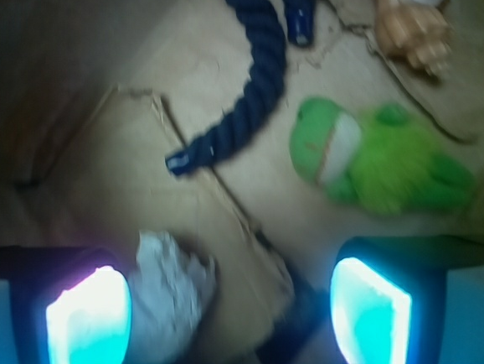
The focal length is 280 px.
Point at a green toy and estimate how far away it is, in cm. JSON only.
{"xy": [382, 161], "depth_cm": 10.6}
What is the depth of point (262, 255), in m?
0.131
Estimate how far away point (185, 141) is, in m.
0.160
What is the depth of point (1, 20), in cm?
11.9
